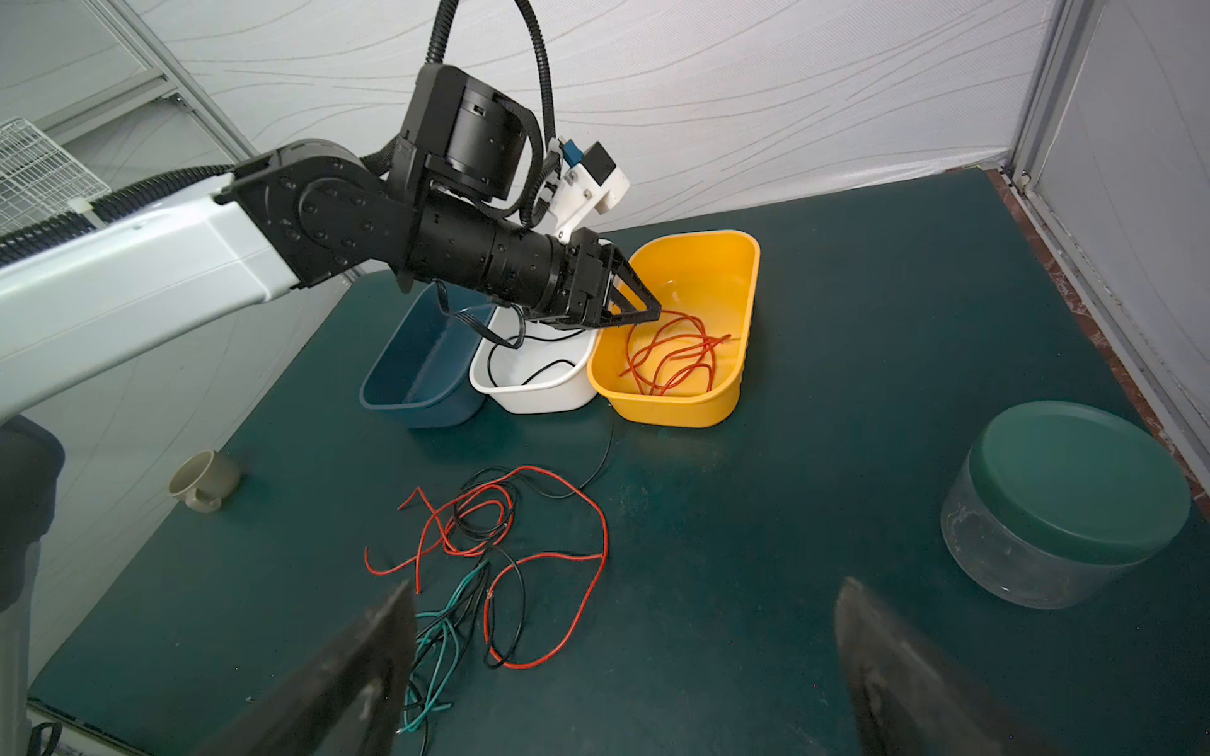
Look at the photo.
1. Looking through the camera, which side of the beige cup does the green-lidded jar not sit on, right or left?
left
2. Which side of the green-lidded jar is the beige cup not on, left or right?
right
